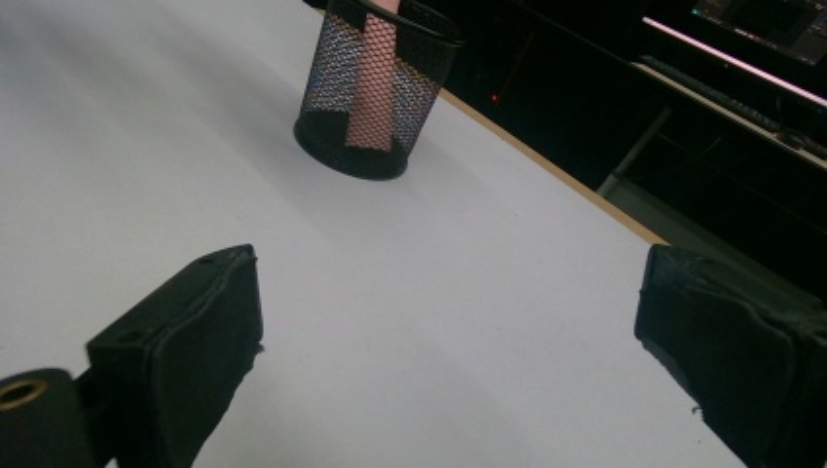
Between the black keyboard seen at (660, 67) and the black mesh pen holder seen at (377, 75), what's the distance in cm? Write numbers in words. one hundred forty-one centimetres
